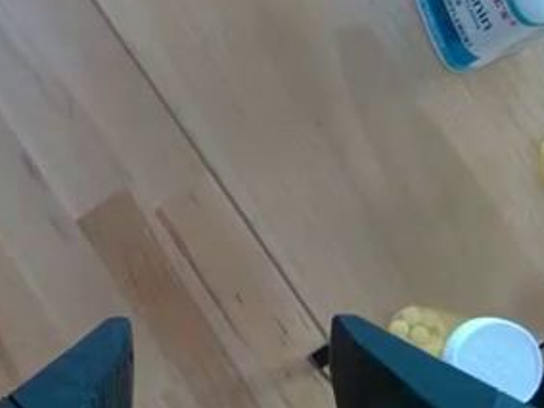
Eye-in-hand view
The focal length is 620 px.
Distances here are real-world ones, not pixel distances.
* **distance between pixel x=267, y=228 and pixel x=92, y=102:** 18.4 centimeters
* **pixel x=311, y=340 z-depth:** 38.7 centimeters
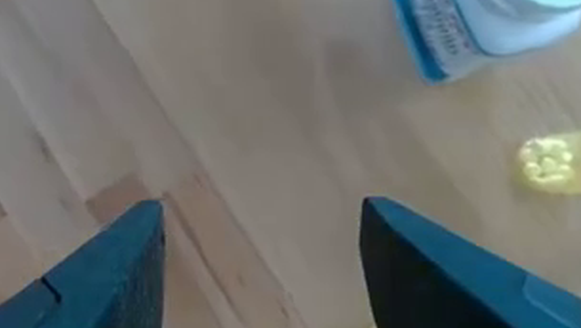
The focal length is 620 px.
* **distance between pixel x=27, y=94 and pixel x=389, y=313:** 33.2 centimeters
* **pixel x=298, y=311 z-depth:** 24.4 centimeters
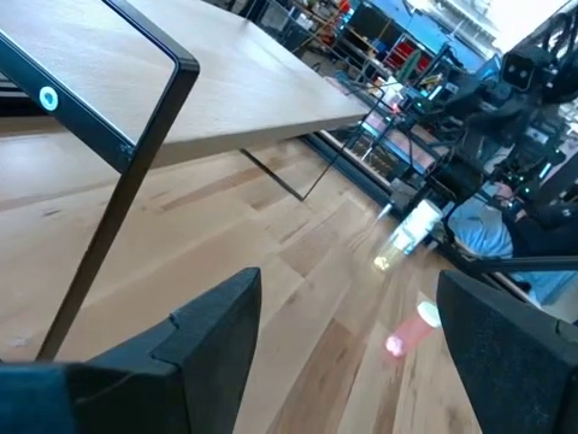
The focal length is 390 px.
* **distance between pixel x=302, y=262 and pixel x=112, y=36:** 28.7 centimeters
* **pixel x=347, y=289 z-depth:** 43.1 centimeters
